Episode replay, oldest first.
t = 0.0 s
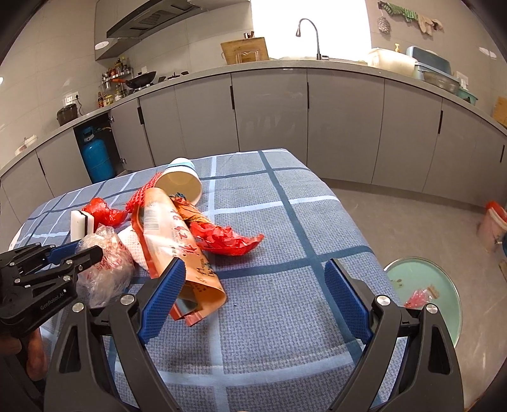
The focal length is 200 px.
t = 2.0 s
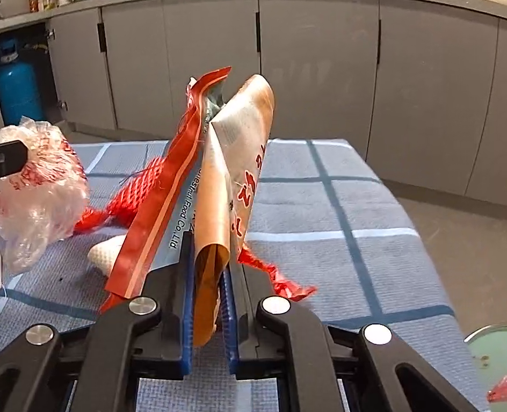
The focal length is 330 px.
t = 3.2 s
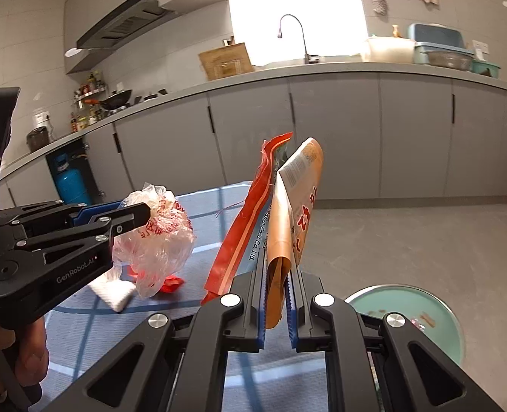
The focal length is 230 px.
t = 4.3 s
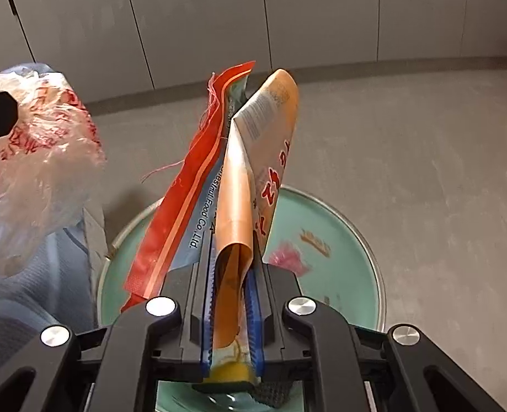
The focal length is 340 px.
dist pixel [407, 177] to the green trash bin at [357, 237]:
670mm.
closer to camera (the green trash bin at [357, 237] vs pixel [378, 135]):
The green trash bin at [357, 237].
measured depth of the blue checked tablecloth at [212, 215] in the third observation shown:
431mm.
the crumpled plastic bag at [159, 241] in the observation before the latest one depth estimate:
172mm.
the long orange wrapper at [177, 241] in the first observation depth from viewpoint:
184mm.
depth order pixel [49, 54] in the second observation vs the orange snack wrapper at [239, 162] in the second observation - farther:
Pixel [49, 54] in the second observation.
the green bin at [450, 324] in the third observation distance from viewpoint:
222mm.
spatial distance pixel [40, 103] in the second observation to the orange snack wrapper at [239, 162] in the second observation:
2036mm.
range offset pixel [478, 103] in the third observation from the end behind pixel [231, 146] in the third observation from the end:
736mm.
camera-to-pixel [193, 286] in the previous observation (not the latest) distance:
279mm.
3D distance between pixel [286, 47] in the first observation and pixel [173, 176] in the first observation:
1510mm.
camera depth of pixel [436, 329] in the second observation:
222mm.
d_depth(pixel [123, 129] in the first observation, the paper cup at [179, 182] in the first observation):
1097mm.
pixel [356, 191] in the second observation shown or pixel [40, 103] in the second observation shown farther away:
Pixel [40, 103] in the second observation shown.
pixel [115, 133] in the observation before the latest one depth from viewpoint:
1398mm.
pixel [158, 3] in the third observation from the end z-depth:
1133mm.
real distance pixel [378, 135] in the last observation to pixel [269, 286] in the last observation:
975mm.
